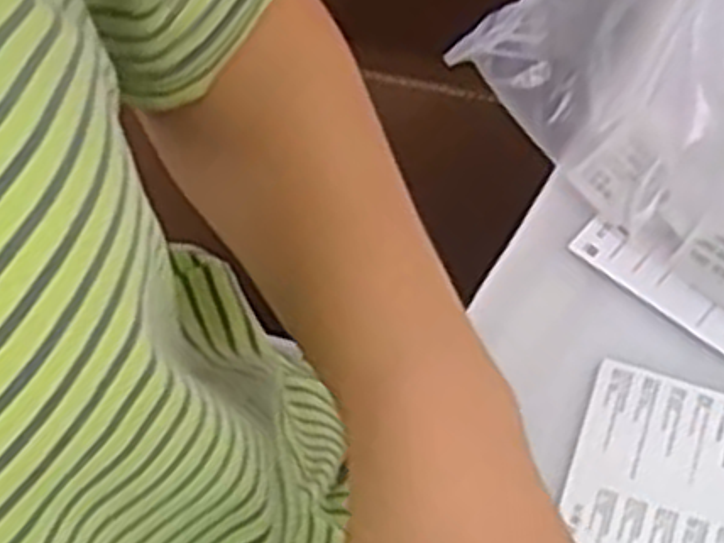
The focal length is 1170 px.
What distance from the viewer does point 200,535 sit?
0.280 m

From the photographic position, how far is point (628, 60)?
0.509m

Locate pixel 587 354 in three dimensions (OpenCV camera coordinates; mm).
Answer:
(94, 34, 484)

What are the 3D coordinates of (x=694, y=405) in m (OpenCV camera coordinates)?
(0.133, 0.053, 0.467)

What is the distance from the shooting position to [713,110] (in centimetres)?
47.2

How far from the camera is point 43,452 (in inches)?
8.79

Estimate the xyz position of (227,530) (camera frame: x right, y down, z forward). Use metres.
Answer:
(-0.033, 0.063, 0.287)

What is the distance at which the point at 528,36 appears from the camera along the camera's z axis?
524 mm

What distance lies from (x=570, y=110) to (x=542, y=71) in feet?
0.073

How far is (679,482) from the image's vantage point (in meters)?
0.454

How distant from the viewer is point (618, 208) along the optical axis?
0.505 meters

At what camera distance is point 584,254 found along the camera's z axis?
1.659 feet

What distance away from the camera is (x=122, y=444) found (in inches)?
9.45
